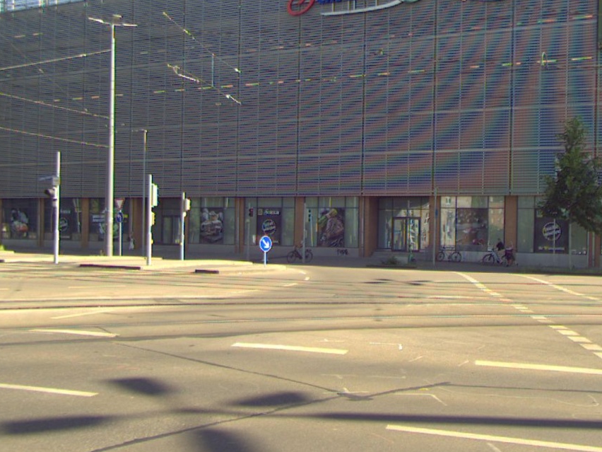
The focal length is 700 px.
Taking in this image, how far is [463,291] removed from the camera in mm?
17259

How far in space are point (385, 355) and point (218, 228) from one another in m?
50.1

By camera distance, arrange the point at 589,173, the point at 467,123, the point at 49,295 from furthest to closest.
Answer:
the point at 467,123 > the point at 589,173 > the point at 49,295

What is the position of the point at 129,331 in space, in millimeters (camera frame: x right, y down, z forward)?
(-2281, 1352, 9261)

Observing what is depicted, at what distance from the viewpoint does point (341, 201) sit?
53156 millimetres

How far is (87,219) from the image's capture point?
208 feet

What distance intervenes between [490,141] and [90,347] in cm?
4374

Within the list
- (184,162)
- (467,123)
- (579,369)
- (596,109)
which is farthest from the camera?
(184,162)

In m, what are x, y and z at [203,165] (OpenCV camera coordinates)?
(-8.10, -4.81, 57.54)

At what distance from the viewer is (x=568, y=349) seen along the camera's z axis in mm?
8444

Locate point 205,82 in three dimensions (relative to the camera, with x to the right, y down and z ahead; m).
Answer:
(-7.96, -11.40, 57.77)

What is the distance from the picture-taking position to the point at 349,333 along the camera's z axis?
30.7 feet

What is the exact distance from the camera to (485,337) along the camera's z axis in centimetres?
928

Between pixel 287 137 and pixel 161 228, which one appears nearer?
pixel 287 137

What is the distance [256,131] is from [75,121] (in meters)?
18.4

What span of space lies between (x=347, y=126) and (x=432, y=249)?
38.9ft

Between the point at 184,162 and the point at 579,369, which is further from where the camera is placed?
the point at 184,162

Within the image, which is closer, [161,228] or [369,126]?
[369,126]

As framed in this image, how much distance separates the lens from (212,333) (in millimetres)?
9111

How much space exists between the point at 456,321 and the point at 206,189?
4793cm

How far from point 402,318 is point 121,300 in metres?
5.52

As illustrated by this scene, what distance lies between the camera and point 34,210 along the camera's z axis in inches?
2584

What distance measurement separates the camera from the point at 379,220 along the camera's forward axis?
54207mm
